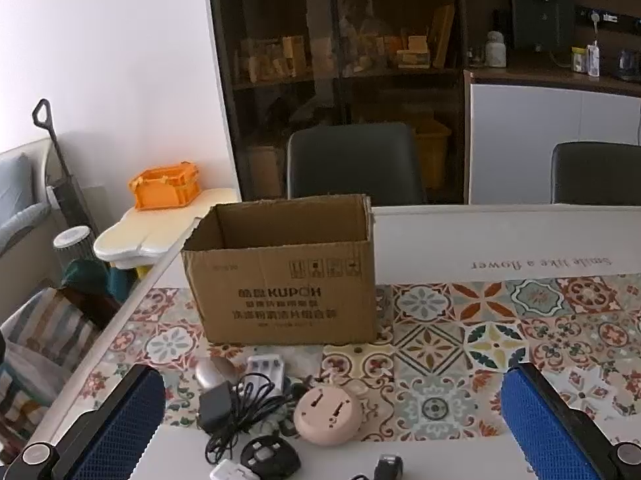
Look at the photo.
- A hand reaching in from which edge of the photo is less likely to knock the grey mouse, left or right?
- right
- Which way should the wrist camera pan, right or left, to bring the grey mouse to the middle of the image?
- left
